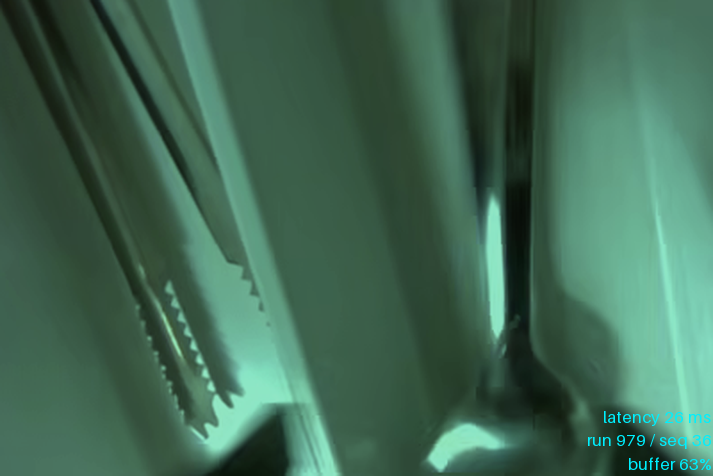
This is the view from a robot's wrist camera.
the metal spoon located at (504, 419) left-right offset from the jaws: 18 millimetres to the right
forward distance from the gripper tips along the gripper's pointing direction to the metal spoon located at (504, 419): 56 millimetres
